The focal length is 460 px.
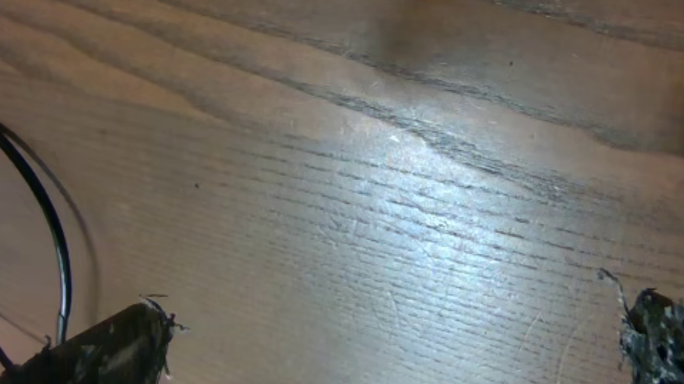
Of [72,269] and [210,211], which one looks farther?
[72,269]

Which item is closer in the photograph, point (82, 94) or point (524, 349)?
point (524, 349)

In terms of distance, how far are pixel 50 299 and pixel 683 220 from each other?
31.8 cm

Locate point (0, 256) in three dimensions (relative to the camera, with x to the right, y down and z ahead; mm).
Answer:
(-197, 37, 286)

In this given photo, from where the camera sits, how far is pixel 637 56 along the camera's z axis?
0.100 meters

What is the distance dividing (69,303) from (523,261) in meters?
0.223

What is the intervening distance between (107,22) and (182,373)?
0.191 metres

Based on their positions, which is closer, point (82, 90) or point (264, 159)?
point (264, 159)

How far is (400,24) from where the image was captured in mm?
120

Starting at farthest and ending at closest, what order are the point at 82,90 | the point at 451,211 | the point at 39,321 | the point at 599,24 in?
the point at 39,321, the point at 82,90, the point at 451,211, the point at 599,24

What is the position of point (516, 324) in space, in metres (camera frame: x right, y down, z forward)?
(0.059, 0.045, 0.154)

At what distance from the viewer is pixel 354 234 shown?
6.44 inches

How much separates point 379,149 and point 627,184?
70 millimetres

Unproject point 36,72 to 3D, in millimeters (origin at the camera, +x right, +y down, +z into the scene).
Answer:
(-120, -47, 191)

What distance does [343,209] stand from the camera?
6.29 inches

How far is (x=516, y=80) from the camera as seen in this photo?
0.114m

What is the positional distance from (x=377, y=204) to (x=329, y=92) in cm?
4.0

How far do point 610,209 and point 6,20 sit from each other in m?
0.220

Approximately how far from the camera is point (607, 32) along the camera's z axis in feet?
0.328

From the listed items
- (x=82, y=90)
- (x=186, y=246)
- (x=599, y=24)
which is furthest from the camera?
(x=186, y=246)

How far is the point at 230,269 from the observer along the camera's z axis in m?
0.203

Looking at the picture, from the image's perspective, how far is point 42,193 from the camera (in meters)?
0.224

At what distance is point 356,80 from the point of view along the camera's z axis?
5.26 inches
